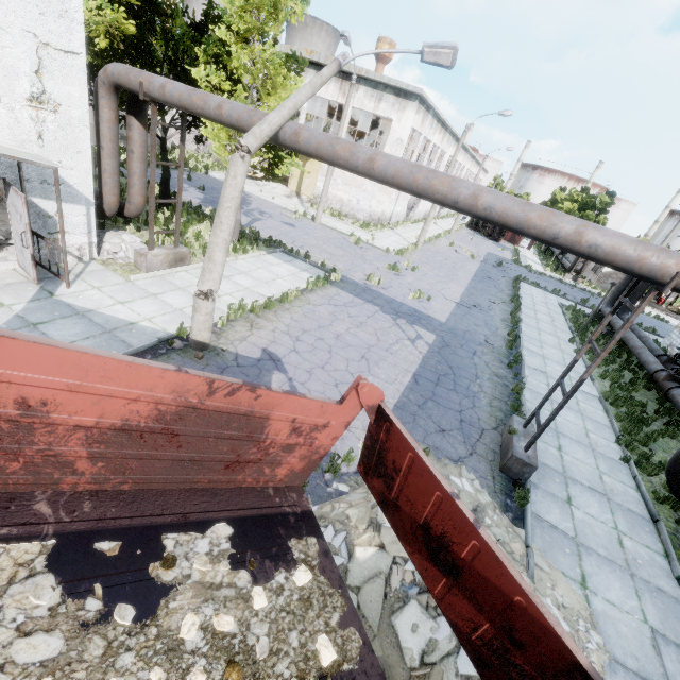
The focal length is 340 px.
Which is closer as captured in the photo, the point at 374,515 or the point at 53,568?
the point at 53,568

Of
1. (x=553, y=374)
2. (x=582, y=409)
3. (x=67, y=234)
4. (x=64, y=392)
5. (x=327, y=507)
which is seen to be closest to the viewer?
(x=64, y=392)

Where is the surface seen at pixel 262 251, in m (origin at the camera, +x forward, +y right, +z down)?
(15.69, -3.55, -4.09)

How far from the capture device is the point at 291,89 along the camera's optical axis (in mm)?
12141

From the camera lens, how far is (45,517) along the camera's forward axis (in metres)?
2.55

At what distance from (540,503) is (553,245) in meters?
5.41

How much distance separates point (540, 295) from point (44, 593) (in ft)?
98.1

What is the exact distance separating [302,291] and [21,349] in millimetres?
11565

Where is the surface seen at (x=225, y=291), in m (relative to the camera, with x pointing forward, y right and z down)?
(11.54, -3.88, -1.64)

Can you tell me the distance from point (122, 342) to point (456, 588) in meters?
8.04

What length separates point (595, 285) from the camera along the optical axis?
3816cm

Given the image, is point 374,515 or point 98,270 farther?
point 98,270

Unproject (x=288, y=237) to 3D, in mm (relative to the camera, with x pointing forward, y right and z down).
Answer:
(19391, -2939, -5847)

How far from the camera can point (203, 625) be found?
2545mm

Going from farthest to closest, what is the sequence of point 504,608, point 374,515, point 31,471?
point 374,515, point 504,608, point 31,471

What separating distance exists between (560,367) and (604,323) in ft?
28.3

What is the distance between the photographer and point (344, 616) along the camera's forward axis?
3295 millimetres

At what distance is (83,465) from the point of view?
2.72 meters

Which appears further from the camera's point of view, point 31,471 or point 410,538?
point 410,538

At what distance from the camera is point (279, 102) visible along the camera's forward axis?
12.0 metres

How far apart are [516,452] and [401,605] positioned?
191 inches

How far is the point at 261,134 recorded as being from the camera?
6973mm

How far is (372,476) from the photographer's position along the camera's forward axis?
454 cm
